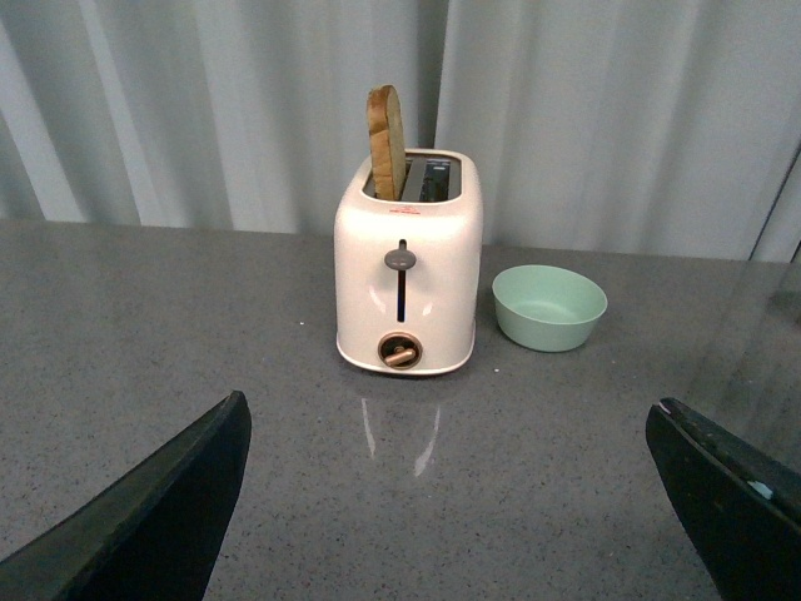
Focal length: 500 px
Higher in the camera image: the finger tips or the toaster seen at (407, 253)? In the camera image, the toaster seen at (407, 253) appears higher than the finger tips.
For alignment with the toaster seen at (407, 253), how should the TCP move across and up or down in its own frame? Move the gripper 3mm left and 87mm down.
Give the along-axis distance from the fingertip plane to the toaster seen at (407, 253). Close to 276mm.
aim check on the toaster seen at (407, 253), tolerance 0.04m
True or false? False.
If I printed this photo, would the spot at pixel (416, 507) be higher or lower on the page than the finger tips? The spot at pixel (416, 507) is lower in the photo.
